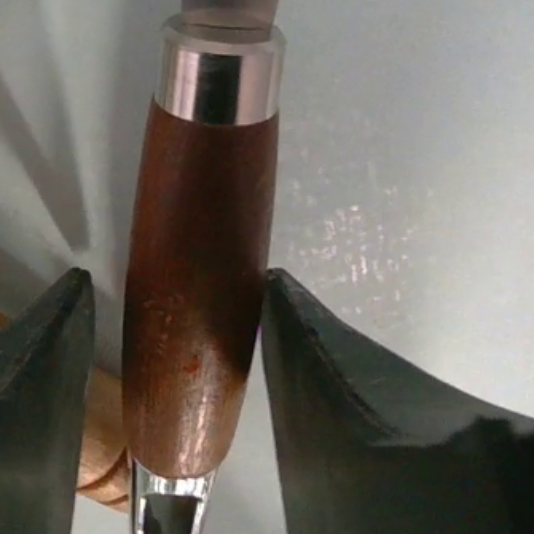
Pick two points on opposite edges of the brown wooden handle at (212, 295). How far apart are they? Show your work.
True span ≈ 2.5 cm
Opposite edges: (126, 286), (262, 301)
Span in the image = √((262 − 126)² + (301 − 286)²) = 137 px
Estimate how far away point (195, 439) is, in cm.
13.6
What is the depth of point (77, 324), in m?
0.128
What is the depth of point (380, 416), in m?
0.070
